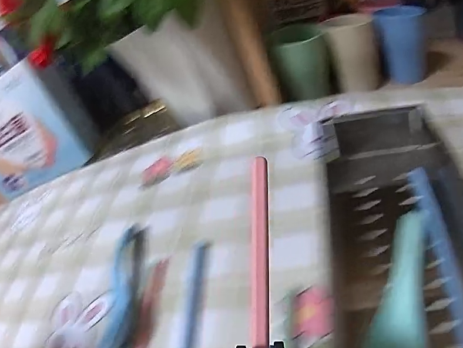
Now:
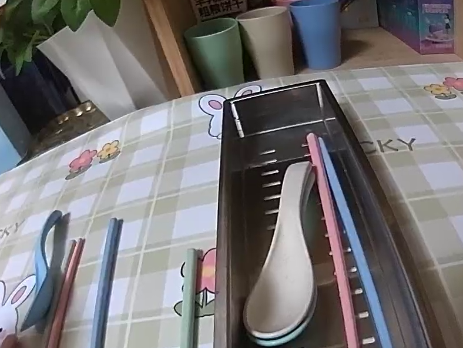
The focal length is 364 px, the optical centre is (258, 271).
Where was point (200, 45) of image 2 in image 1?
[284, 54]
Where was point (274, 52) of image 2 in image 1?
[358, 64]
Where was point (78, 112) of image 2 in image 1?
[148, 111]
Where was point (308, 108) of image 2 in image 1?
[402, 133]
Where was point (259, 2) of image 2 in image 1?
[338, 7]
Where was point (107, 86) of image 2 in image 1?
[181, 88]
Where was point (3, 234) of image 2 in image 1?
[73, 241]
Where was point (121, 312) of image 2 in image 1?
out of view
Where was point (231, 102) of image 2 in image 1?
[328, 124]
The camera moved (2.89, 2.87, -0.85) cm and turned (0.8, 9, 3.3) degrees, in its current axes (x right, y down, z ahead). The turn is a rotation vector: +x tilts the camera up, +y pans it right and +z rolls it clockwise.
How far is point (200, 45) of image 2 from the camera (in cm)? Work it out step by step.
Same point in image 1: (284, 54)
Lens distortion: too large to triangulate
Estimated depth ~ 38.4 cm
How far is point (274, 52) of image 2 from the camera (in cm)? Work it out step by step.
Same point in image 1: (358, 64)
Lens distortion: too large to triangulate
Estimated depth ~ 42.8 cm
